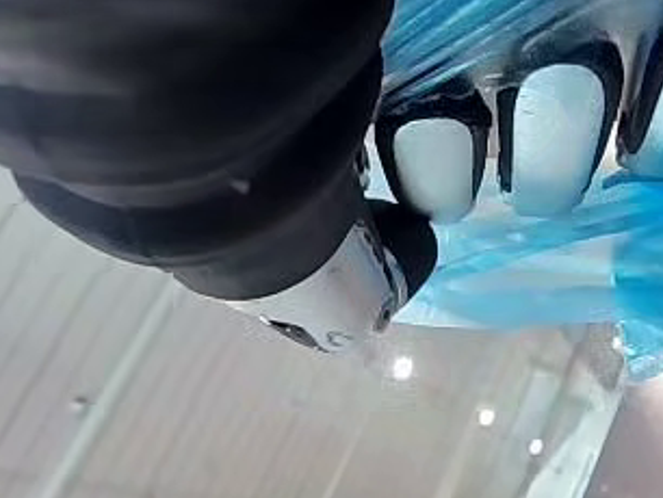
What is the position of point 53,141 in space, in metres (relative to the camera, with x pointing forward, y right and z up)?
(0.066, -0.026, 0.010)

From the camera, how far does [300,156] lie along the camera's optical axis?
8.1cm

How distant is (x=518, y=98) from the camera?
10.9cm

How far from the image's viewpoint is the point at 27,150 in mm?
68

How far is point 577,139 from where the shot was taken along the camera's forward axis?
0.378ft

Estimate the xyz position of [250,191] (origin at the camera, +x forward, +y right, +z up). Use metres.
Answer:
(0.082, -0.009, 0.007)

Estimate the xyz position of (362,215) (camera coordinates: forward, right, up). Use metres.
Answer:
(0.115, 0.006, 0.006)

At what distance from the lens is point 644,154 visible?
4.75 inches

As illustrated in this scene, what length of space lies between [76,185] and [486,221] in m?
0.094

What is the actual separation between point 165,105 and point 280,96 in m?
0.011

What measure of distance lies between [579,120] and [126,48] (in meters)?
0.081

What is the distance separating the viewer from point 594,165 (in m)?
0.120

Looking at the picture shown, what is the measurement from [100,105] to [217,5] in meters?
0.016

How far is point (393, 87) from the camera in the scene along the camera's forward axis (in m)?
0.110

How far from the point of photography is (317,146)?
0.270 feet

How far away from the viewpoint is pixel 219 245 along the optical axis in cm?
8.8
